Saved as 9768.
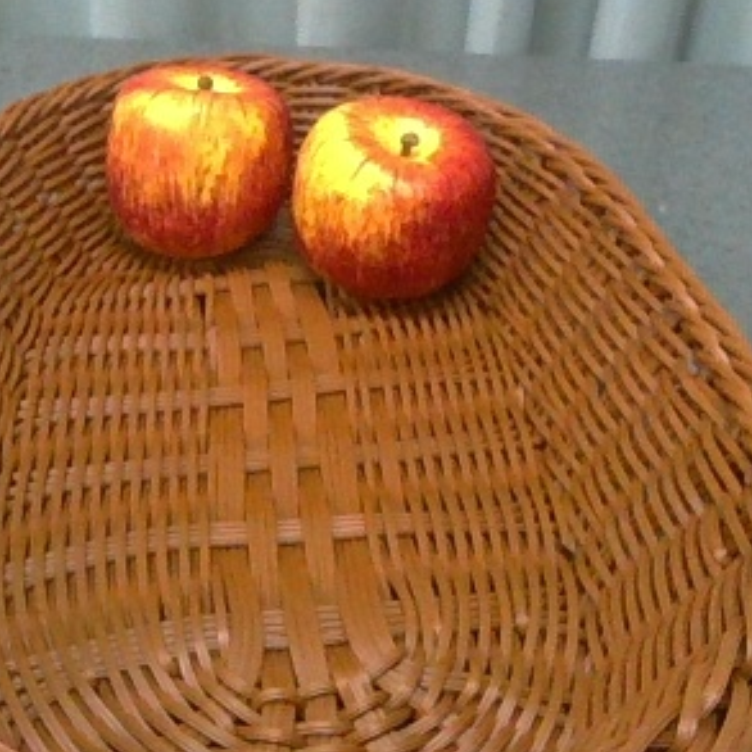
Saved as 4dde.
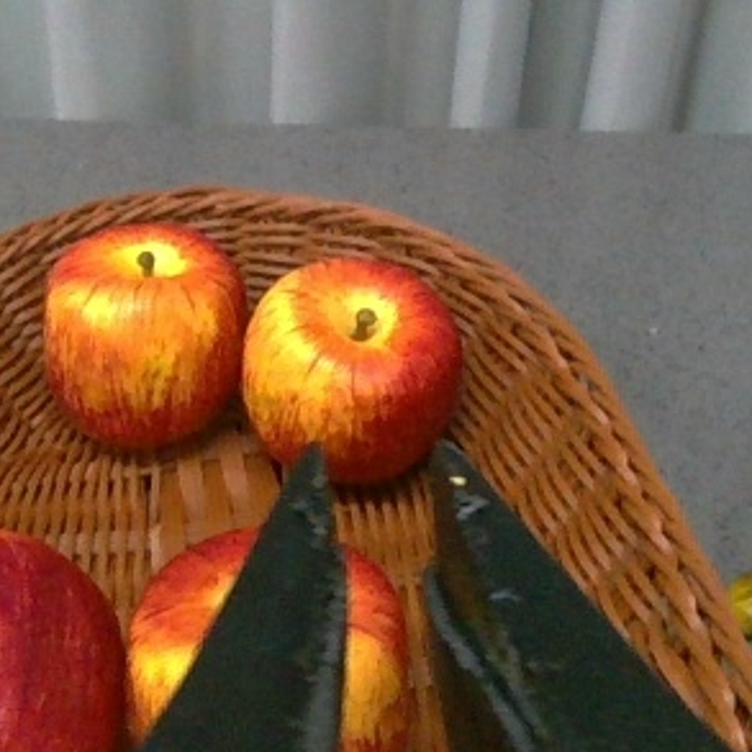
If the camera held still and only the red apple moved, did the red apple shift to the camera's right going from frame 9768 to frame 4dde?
No.

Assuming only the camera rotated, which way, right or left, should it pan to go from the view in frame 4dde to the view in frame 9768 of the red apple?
Left.

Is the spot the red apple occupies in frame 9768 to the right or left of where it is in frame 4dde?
Right.

